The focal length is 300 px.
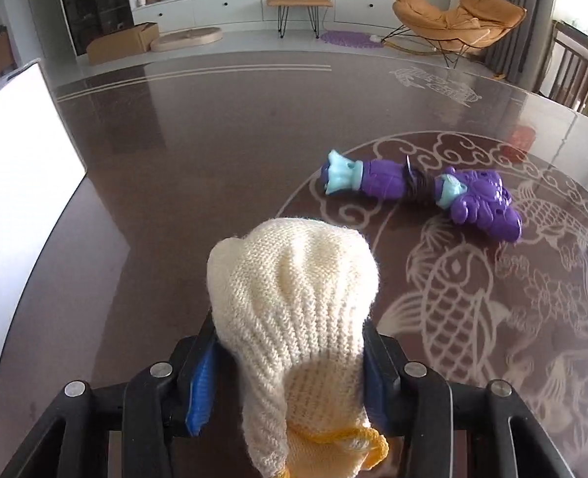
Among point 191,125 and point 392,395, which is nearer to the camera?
point 392,395

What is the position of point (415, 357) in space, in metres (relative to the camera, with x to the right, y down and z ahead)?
(0.053, 0.051, 0.116)

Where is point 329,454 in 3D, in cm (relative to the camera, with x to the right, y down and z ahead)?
(1.3, 7.2, 8.3)

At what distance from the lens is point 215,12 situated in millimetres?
1948

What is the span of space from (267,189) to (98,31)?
337.3 centimetres

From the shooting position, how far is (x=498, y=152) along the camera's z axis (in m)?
0.213

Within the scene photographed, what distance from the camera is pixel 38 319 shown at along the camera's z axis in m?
0.129

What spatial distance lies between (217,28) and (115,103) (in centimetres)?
237.0

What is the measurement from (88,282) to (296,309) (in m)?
0.134

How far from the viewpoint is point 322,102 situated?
24.8 centimetres

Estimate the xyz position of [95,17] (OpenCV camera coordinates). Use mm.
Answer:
(-1948, -2212, 1899)

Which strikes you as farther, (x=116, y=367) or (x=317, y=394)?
(x=116, y=367)

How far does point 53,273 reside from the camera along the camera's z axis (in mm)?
149

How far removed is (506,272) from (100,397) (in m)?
0.195

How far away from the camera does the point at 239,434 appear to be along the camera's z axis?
0.335 feet

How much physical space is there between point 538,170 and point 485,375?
0.206 meters

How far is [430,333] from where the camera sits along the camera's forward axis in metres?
0.122

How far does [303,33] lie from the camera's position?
1998mm

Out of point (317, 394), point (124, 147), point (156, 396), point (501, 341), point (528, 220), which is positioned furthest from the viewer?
point (124, 147)

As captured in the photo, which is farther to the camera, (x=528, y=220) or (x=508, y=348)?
(x=528, y=220)

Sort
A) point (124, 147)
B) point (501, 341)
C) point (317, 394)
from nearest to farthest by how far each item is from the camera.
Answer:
point (317, 394), point (501, 341), point (124, 147)

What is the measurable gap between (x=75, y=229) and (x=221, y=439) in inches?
6.52

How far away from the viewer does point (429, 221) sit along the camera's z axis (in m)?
0.163
